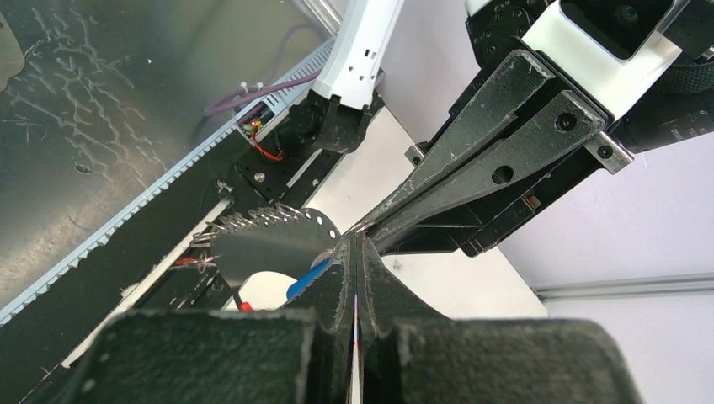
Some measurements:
Measured from the camera, the surface at [204, 92] is four hundred ninety-eight millimetres away.
The camera sees the surface at [354, 121] at a depth of four hundred sixty-seven millimetres.
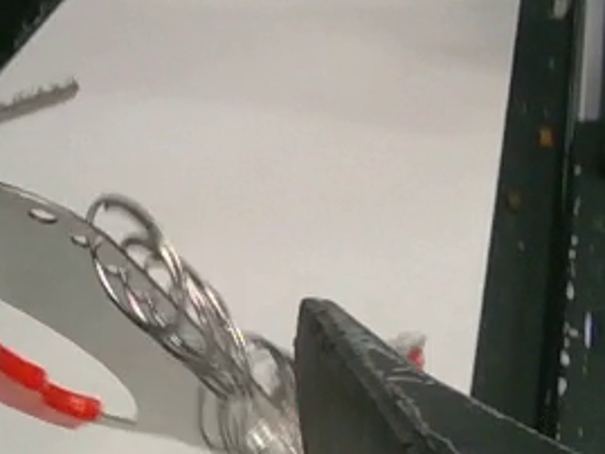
Measured from the camera, the surface at [567, 79] is five hundred thirty-two millimetres away.
The camera sees the surface at [88, 7] at a depth of five hundred seventy millimetres.
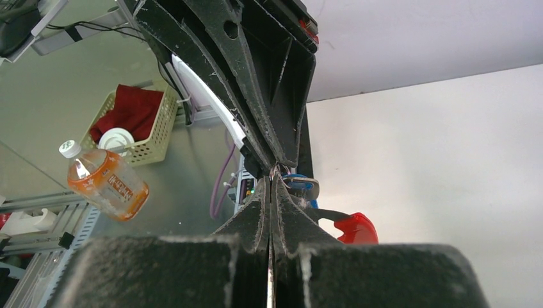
Measured from the camera, the surface at [289, 65] is one hundred seventy-nine millimetres away.
The camera sees the surface at [92, 191] at a depth of five hundred nine millimetres.
